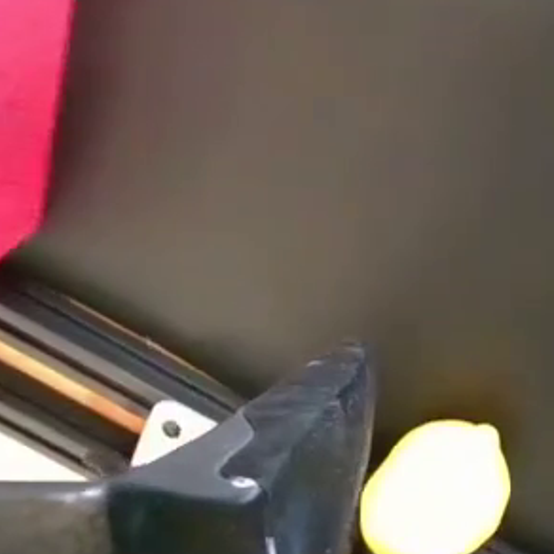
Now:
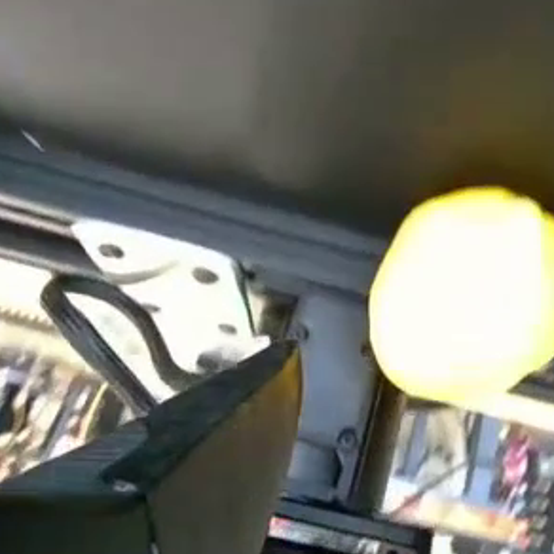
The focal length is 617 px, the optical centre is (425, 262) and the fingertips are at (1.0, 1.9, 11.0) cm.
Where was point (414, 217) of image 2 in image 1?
[407, 438]
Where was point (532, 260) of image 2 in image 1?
[486, 467]
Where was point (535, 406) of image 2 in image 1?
out of view
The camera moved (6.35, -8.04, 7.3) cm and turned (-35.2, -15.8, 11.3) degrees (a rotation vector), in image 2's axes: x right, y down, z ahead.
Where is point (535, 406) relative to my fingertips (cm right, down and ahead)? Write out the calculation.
Match in image 1: out of view, so can't triangulate
Depth by eye ≈ 25.6 cm
Right of the camera = (x − centre x) × depth / focal length = (535 − 425) × 25.6 / 617 = 4.6 cm
Down from the camera = (y − centre y) × depth / focal length = (406 − 262) × 25.6 / 617 = 6.0 cm
From the fingertips = (right, down, depth) − fingertips = (4.6, 6.0, 25.6) − (1.0, 1.9, 11.0) = (3.6, 4.1, 14.6) cm
Is that point where the fingertips would close? no
